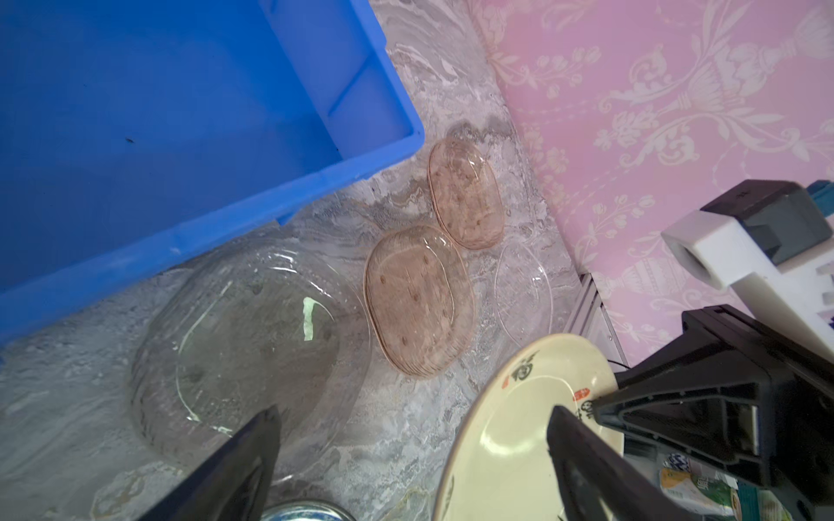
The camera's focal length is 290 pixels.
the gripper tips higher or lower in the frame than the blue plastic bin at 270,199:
lower
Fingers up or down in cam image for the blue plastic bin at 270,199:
up
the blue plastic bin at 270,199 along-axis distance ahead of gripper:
85 mm
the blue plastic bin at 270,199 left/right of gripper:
left
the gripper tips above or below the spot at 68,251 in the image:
below
